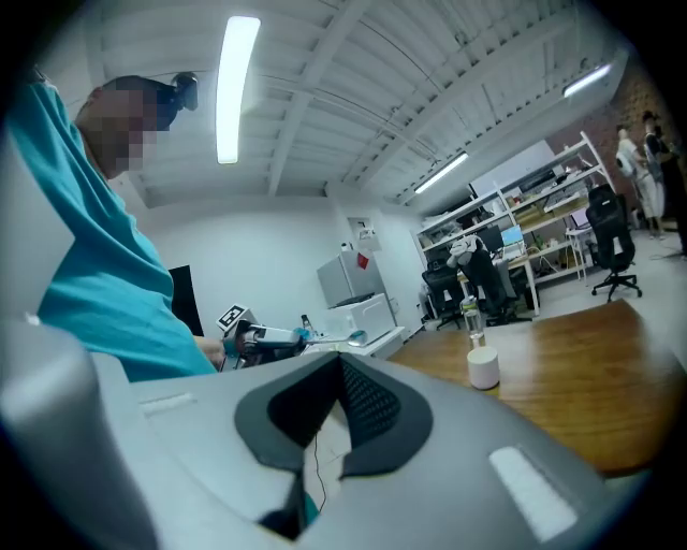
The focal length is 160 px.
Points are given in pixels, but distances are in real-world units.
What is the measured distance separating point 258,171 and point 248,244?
1.410 m

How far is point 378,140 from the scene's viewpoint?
2695 millimetres

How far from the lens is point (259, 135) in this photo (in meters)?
1.918

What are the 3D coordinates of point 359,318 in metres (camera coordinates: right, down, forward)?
(0.130, 0.374, 1.303)

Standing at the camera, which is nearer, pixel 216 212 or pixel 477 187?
pixel 216 212

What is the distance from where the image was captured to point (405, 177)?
388.6cm

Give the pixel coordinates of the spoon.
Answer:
(353, 341)

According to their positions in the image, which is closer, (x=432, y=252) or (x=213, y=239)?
(x=213, y=239)

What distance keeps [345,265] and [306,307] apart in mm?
1000

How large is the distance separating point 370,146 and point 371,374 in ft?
12.674

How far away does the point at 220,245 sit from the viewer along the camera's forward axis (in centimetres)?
229.2

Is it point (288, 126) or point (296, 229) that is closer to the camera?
point (288, 126)

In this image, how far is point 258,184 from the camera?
279.9 cm

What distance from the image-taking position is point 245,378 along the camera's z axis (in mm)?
62

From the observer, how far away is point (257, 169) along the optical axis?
2483mm

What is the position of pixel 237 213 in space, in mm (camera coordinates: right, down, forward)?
(-1922, -1091, 2558)

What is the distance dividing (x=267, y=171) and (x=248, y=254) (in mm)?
1629

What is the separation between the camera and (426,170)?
12.215 ft
